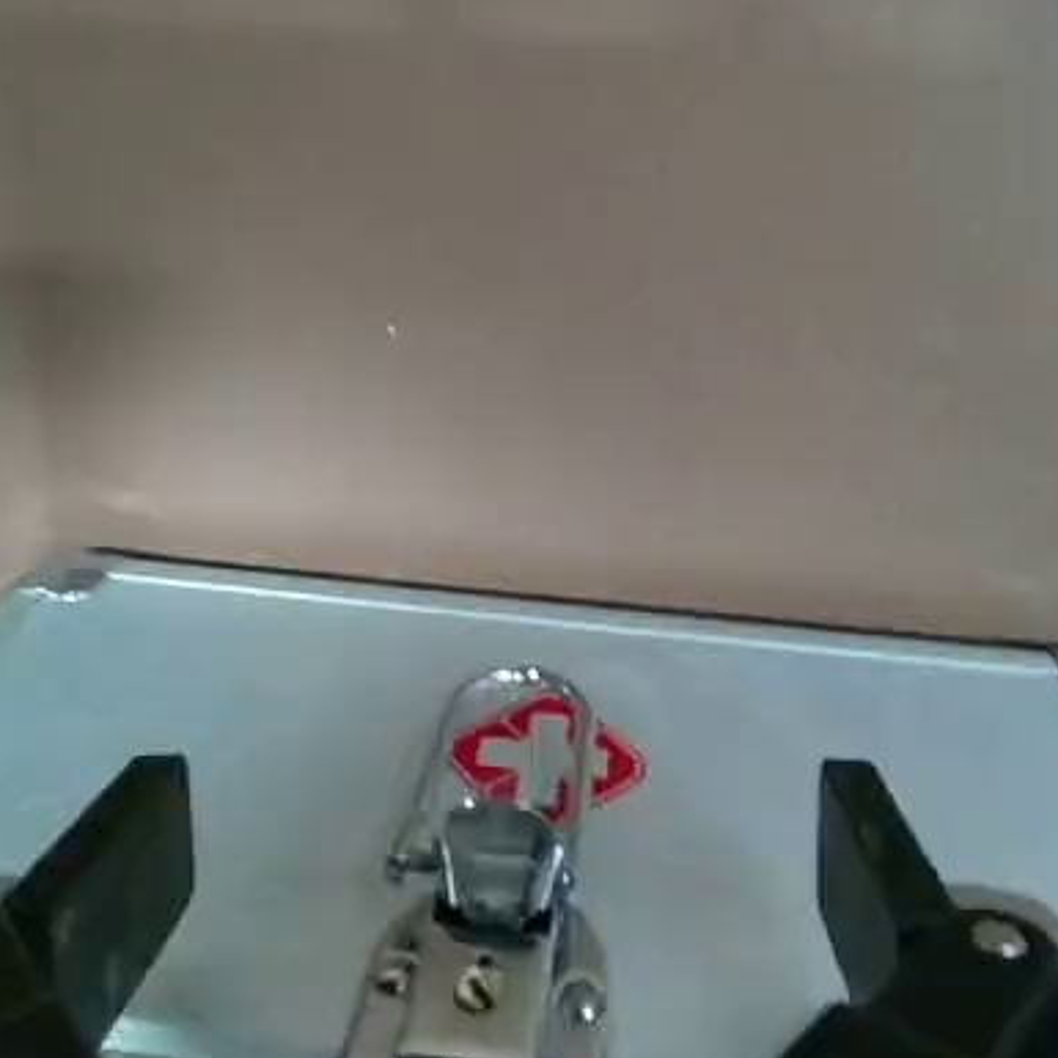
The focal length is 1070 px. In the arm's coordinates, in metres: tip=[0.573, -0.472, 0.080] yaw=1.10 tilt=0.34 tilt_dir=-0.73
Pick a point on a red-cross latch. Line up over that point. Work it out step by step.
Red-cross latch: pixel (512, 773)
Where the gripper would land: (511, 775)
Offset right in the image: about -0.005 m
Offset up in the image: about -0.022 m
Image right, in the arm's axes = (cos(yaw), sin(yaw)) = (cos(1.10), sin(1.10)) = (0.454, 0.891)
Image up, in the arm's axes = (-sin(yaw), cos(yaw)) = (-0.891, 0.454)
Move = offset right * image right + offset up * image up = -0.005 * (0.454, 0.891) + (-0.022) * (-0.891, 0.454) = (0.017, -0.014) m
New position = tip + move = (0.573, -0.472) + (0.017, -0.014) = (0.590, -0.486) m
Distance to move = sqrt(0.017^2 + (-0.014)^2) = 0.022 m
Lined up before the move (within 0.02 m)? 0.022 >= 0.02, so no
